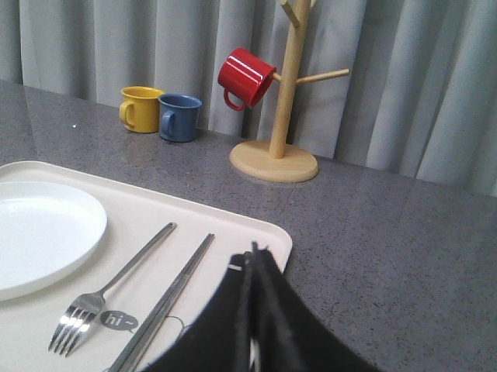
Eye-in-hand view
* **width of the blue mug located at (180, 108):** 65 mm
